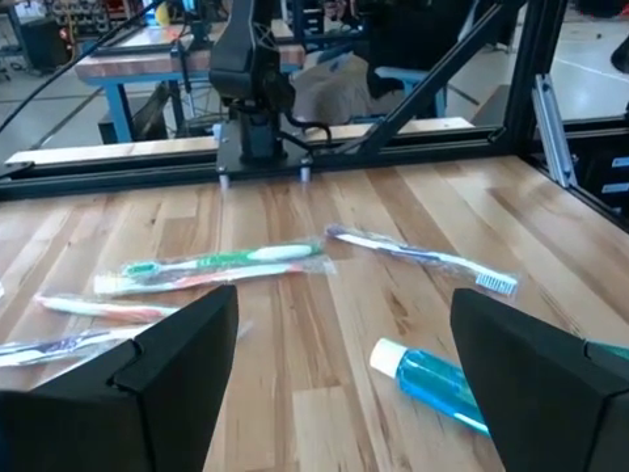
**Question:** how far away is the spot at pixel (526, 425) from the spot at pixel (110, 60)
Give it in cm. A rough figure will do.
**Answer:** 161 centimetres.

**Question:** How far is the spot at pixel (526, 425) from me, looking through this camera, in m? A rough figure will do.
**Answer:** 0.08 metres.

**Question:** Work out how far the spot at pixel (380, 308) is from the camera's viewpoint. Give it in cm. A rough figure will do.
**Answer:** 35 centimetres.

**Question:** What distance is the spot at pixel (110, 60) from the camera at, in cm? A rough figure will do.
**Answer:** 139 centimetres.

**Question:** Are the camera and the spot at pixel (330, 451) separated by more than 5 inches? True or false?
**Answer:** True.

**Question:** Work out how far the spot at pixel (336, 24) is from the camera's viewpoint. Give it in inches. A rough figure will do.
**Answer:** 69 inches.

